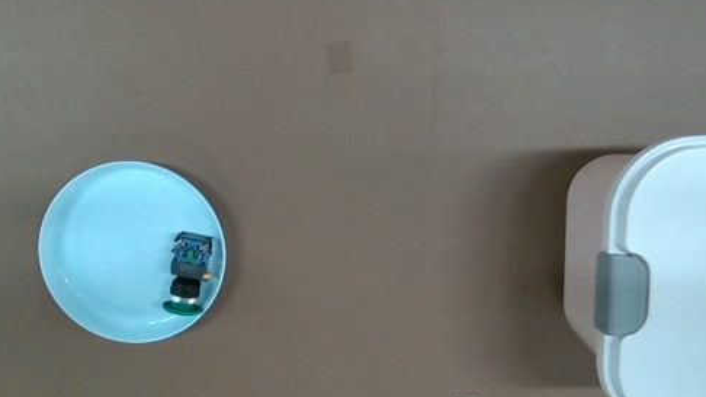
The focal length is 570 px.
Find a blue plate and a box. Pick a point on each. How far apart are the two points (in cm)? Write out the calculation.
Blue plate: at (96, 265), depth: about 57.4 cm
Box: at (699, 281), depth: about 42.8 cm
Difference across the image: about 52.1 cm
Depth difference = 57.4 - 42.8 = 14.6 cm
Total distance = sqrt(difference across the image^2 + depth difference^2) = sqrt(52.1^2 + 14.6^2) = 54.1 cm
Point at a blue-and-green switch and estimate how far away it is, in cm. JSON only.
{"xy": [192, 271], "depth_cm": 54.7}
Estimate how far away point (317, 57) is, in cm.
55.1
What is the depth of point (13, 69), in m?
0.548
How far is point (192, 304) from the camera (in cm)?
55.8
